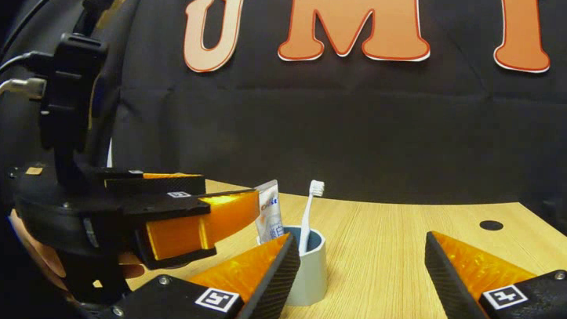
Input: Let me check the distance from the spot at (x=296, y=258) to the spot at (x=241, y=154). Use inches. Roughly is fine.
Output: 22 in
Input: Please estimate how far the spot at (x=307, y=314) lies from the spot at (x=253, y=3). Use inches. Roughly is fine.
Output: 29 in
Input: How far apart, point to point, are the spot at (x=419, y=81) and the spot at (x=435, y=9) (inches)? Roughly is fine.
Output: 8 in
Input: Distance of the spot at (x=253, y=3) from the lens (inches)? Roughly is fine.
Output: 21 in
Input: Depth reading at the spot at (x=241, y=154) (inches)? Roughly is fine.
Output: 27 in
Input: Of the spot at (x=435, y=9) and the spot at (x=296, y=258), which has the smaller depth?
Output: the spot at (x=296, y=258)
Input: Which is further into the scene, the spot at (x=307, y=314) or the spot at (x=405, y=134)?
Output: the spot at (x=405, y=134)
